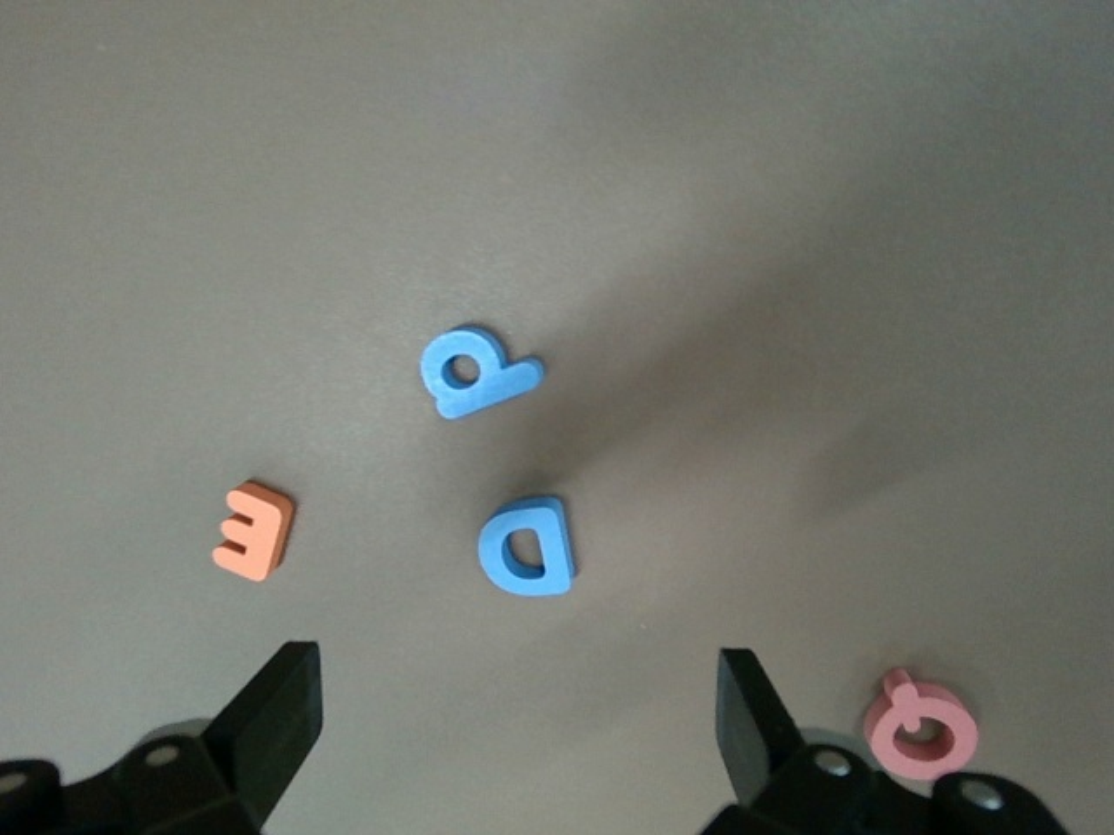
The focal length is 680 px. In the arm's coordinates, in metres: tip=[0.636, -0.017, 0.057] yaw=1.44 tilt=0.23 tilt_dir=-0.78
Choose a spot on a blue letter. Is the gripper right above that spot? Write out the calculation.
Blue letter: at (540, 514)
Going straight down, the gripper lands at: (553, 572)
Gap right in the picture ≈ -0.004 m
Gap up in the picture ≈ 0.021 m
Picture right, in the arm's axes = (cos(yaw), sin(yaw)) = (cos(1.44), sin(1.44)) = (0.130, 0.991)
Picture up, in the arm's axes = (-sin(yaw), cos(yaw)) = (-0.991, 0.130)
Move = gap right * picture right + gap up * picture up = -0.004 * (0.130, 0.991) + 0.021 * (-0.991, 0.130) = (-0.021, -0.001) m
Goal = tip + move = (0.636, -0.017) + (-0.021, -0.001) = (0.615, -0.018) m
Length of the move = sqrt((-0.021)^2 + (-0.001)^2) = 0.021 m
Lined up (within 0.02 m)? 0.021 >= 0.02, so no
